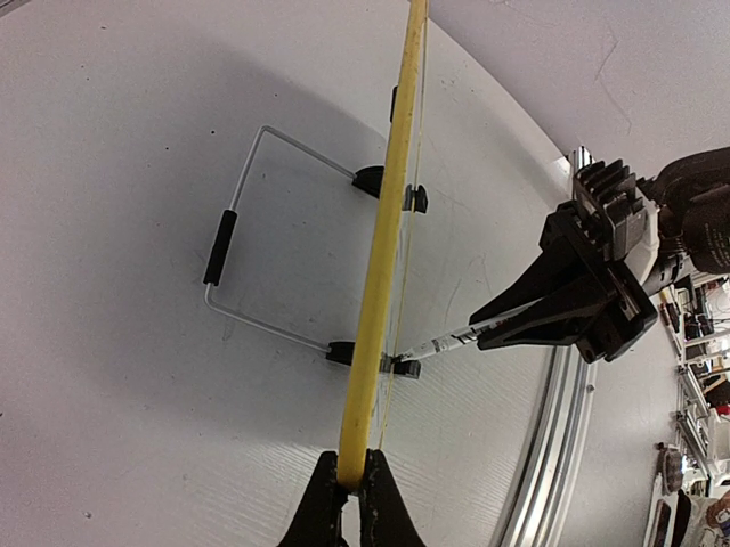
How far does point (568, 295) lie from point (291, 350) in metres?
0.19

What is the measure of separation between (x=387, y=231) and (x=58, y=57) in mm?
353

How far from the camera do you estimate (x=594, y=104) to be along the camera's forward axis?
56.6 cm

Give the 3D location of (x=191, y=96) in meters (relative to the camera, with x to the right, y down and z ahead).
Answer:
(-0.142, -0.147, 0.294)

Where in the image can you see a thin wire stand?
[220, 247]

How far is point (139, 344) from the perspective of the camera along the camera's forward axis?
0.719 feet

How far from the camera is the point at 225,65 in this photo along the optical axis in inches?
12.67

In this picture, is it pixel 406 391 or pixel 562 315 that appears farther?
pixel 406 391

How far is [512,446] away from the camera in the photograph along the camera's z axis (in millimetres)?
344

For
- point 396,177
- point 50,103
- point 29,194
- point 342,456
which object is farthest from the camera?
point 50,103

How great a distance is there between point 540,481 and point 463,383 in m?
0.15

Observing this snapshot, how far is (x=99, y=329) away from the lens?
0.684 feet

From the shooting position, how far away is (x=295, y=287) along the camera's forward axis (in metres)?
0.29

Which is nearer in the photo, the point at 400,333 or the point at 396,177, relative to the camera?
the point at 396,177

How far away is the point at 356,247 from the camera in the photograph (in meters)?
0.33

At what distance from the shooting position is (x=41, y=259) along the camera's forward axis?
7.84 inches

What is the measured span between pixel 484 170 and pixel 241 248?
329 millimetres

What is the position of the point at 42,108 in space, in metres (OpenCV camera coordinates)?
(-0.249, -0.126, 0.222)
